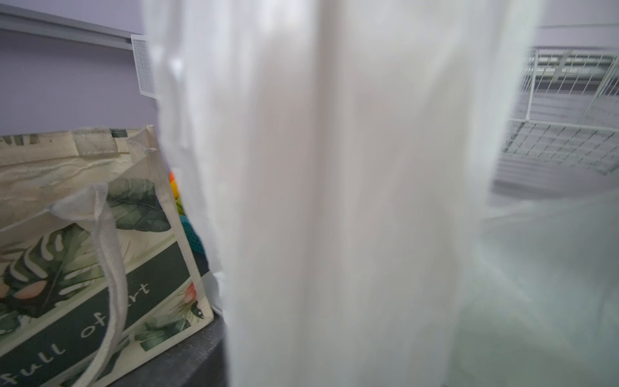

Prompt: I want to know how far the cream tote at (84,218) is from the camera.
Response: Close to 164 mm.

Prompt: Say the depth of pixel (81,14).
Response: Its depth is about 371 mm.

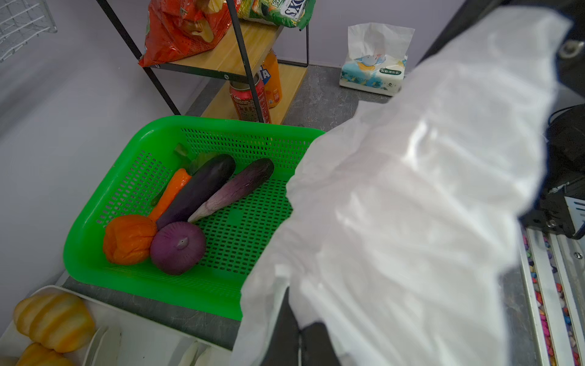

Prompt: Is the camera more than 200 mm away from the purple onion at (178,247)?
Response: yes

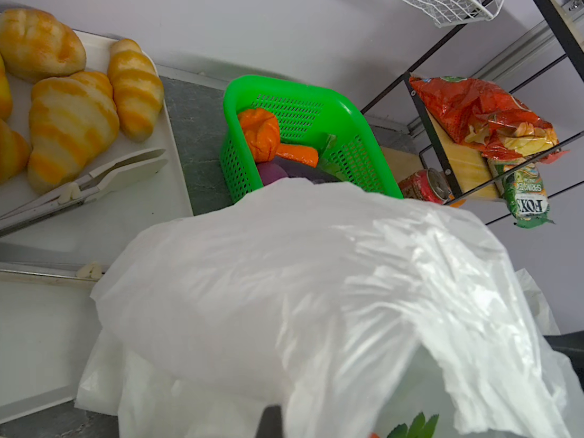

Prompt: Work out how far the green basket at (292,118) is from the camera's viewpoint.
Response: 533 mm or so.

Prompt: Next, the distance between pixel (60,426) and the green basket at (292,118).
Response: Straight line: 433 mm.

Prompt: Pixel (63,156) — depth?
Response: The depth is 333 mm.

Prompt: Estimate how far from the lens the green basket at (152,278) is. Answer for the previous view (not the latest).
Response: 261 mm from the camera.

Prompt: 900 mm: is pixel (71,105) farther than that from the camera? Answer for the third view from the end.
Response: no

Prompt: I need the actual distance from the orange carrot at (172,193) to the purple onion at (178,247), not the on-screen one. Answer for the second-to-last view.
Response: roughly 113 mm

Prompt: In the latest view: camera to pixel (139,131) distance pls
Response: Roughly 410 mm from the viewpoint.

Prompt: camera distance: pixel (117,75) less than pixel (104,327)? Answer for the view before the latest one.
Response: no

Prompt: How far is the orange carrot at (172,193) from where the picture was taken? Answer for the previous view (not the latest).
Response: About 370 mm.

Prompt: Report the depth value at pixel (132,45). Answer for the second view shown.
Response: 319 mm.

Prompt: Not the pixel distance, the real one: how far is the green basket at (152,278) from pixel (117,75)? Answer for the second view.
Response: 378 mm or so.

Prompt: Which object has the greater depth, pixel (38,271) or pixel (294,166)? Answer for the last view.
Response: That would be pixel (294,166).

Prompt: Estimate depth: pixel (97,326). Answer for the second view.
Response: I'd estimate 310 mm.

